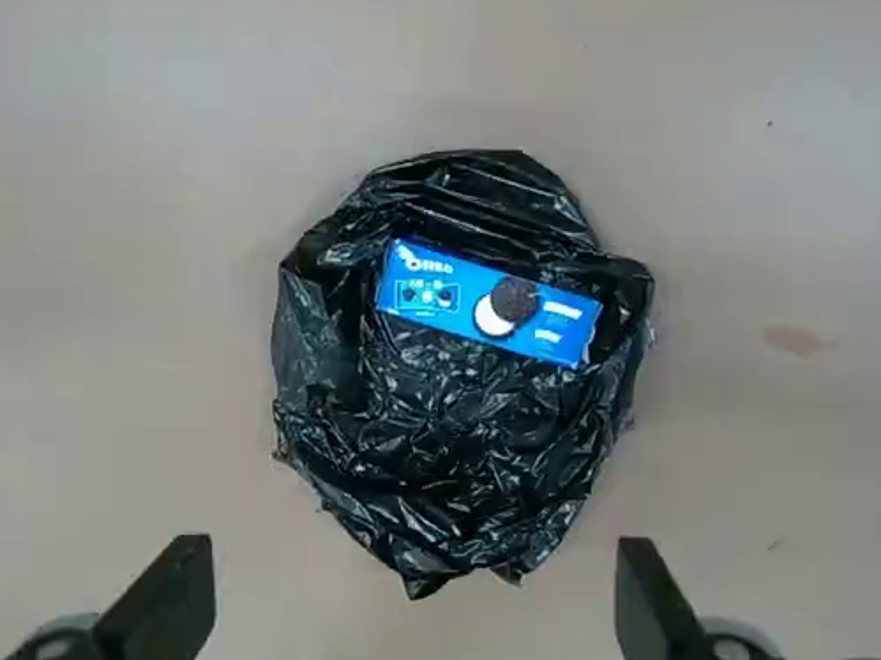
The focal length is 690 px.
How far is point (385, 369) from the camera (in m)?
0.631
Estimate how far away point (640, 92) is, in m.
0.575
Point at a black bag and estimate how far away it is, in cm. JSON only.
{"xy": [454, 438], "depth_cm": 64.3}
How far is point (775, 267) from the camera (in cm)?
60.7
